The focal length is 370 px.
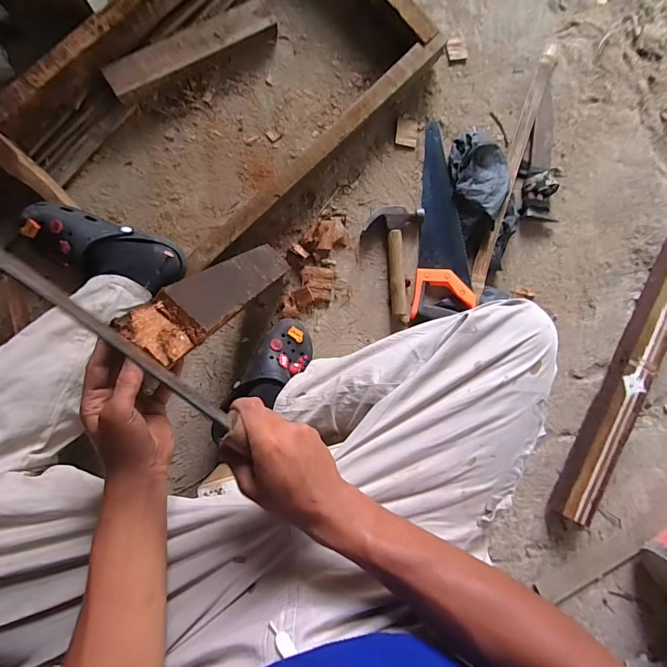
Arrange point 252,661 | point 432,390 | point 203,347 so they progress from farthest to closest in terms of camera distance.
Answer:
point 203,347 → point 432,390 → point 252,661

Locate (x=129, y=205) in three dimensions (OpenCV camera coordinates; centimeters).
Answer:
(-40.4, -25.3, 73.3)

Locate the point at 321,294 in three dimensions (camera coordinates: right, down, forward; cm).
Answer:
(-2.4, -7.8, 74.2)

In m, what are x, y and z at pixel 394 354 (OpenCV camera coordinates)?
(0.090, 0.031, 0.547)

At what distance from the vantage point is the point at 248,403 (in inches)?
13.17

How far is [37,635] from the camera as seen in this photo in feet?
1.194

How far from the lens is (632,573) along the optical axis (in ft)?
2.434

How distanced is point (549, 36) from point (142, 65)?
834 mm

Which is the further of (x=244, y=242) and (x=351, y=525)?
(x=244, y=242)

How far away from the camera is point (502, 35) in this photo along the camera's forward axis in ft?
2.556

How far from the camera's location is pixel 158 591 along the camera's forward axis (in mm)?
337

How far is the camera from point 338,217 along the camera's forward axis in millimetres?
748

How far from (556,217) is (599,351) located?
0.290 meters

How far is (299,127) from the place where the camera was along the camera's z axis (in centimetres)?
75.9

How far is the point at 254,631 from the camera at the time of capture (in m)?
0.336

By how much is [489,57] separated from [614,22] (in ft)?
1.026

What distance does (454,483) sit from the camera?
1.383ft

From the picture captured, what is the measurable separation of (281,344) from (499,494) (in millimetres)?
405

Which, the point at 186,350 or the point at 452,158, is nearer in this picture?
the point at 186,350

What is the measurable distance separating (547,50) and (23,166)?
3.398 feet

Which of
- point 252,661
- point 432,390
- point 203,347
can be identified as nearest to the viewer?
point 252,661

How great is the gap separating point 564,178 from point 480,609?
0.810 metres

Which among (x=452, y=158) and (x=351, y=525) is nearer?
(x=351, y=525)
